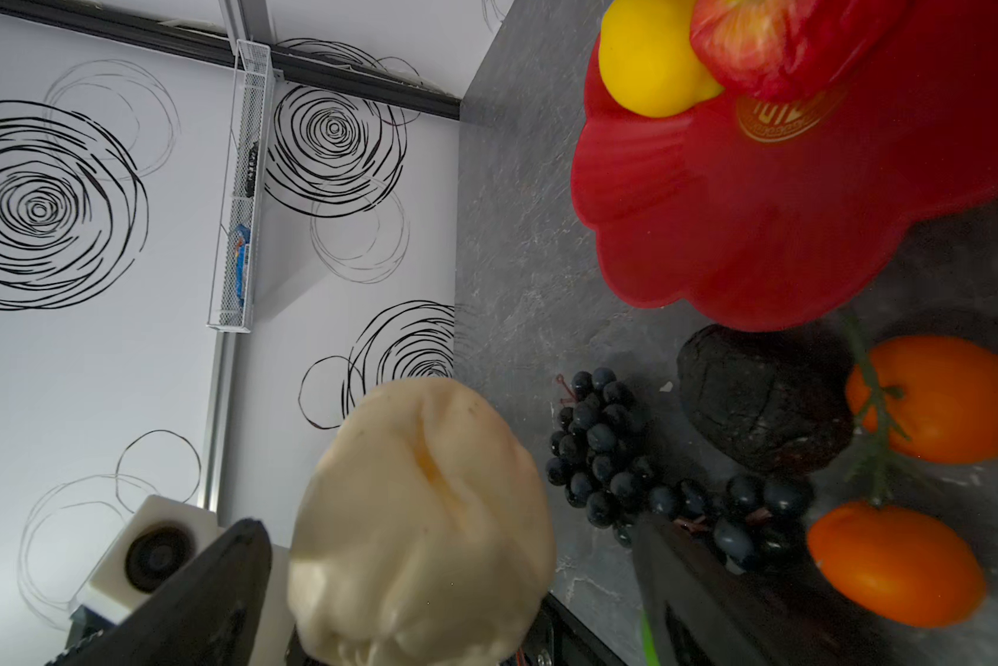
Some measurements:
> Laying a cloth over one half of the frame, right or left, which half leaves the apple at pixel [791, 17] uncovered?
Left.
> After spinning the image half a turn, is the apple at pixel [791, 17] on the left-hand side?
Yes.
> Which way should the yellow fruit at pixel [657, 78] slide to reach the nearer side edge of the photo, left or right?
Right.
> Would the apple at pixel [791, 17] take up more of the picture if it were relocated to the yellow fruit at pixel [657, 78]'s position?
No.
